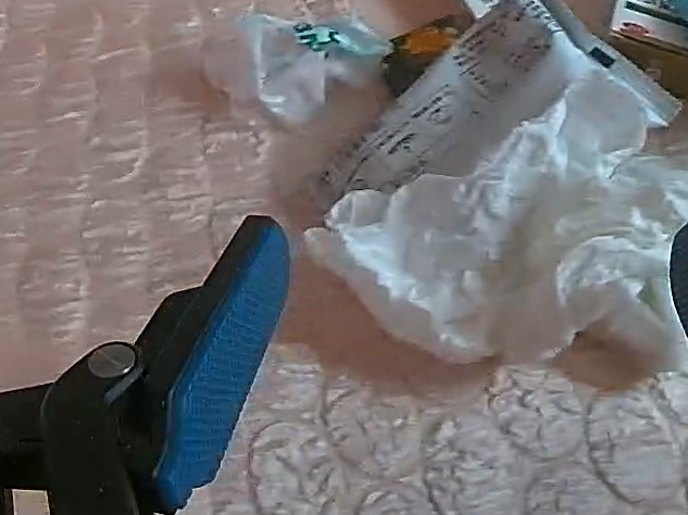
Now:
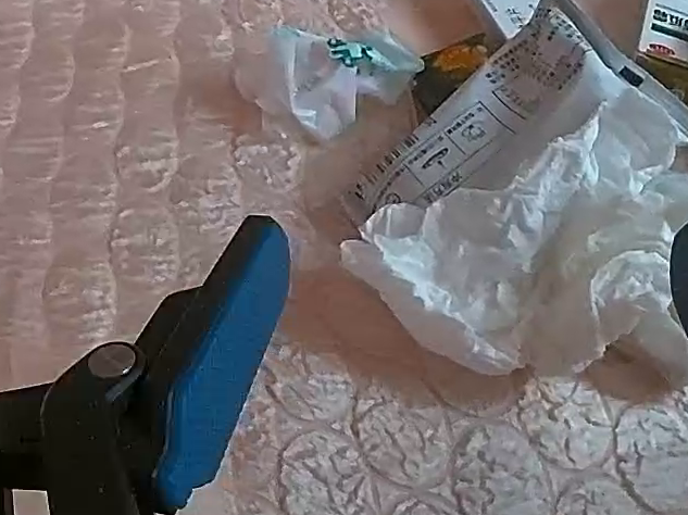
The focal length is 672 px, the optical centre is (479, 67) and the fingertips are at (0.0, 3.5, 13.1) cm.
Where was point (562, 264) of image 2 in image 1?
[530, 251]
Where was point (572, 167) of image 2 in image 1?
[538, 151]
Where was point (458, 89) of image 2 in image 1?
[425, 72]
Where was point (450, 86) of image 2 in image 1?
[417, 69]
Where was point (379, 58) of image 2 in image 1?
[347, 41]
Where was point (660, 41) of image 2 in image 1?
[634, 20]
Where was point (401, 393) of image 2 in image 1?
[370, 382]
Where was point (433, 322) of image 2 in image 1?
[399, 310]
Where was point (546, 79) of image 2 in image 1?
[513, 61]
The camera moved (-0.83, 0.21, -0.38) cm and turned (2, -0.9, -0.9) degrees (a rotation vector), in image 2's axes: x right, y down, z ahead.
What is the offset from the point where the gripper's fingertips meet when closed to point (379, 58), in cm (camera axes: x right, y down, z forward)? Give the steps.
Same point in image 1: (347, 41)
Lens distortion: small
Corrected for the turn = (347, 41) rotated by (-2, 0.9, 0.9) degrees = (358, 63)
Parallax in x = 358 - 379 = -21 px
Pixels from centre = 358 - 479 = -121 px
Depth = (focal length × move right - pixels from centre × move ahead) / parallax = (672 × (-0.83) - (-121) × (-0.38)) / (-21) = (-557.76 - 45.98) / (-21) = -603.74 / (-21) = 28.7 cm
Right of the camera = (x - centre x) × depth / focal length = (379 - 479) × 28.7 / 672 = -4.3 cm
Down from the camera = (y - centre y) × depth / focal length = (58 - 67) × 28.7 / 672 = -0.4 cm
From the fingertips = (right, down, depth) - fingertips = (-4.3, -0.4, 28.7) - (0.0, 3.5, 13.1) = (-4.3, -3.9, 15.6) cm
Between the fingers? no
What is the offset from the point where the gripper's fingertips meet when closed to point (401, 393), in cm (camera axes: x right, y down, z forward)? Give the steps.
Same point in image 1: (370, 382)
Lens distortion: too large to triangulate
Depth by eye ≈ 20.2 cm
Right of the camera ≈ -2.6 cm
Down from the camera ≈ 10.8 cm
From the fingertips = (right, down, depth) - fingertips = (-2.6, 10.8, 20.2) - (0.0, 3.5, 13.1) = (-2.6, 7.3, 7.1) cm
Between the fingers? no
